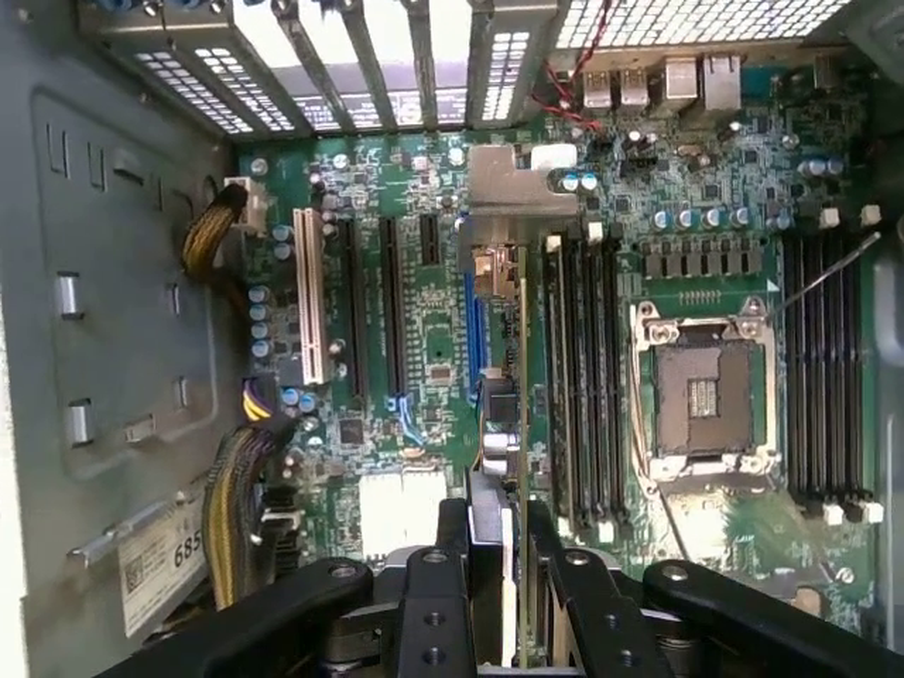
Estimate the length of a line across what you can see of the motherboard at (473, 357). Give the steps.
True size ≈ 32.1 cm
Edges: (249, 363), (872, 348)
Size in the image = √((872 − 249)² + (363 − 348)²) = 623 px
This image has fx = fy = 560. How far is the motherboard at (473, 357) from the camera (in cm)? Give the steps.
Distance from the camera = focal length × true size ÷ size in the image = 560 × 32.1 ÷ 623 = 28.9 cm
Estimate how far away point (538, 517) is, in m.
0.132
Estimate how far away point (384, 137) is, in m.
0.280
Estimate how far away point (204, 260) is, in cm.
22.0
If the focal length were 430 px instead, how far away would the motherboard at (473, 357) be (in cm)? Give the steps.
Distance from the camera = focal length × true size ÷ size in the image = 430 × 32.1 ÷ 623 = 22.2 cm
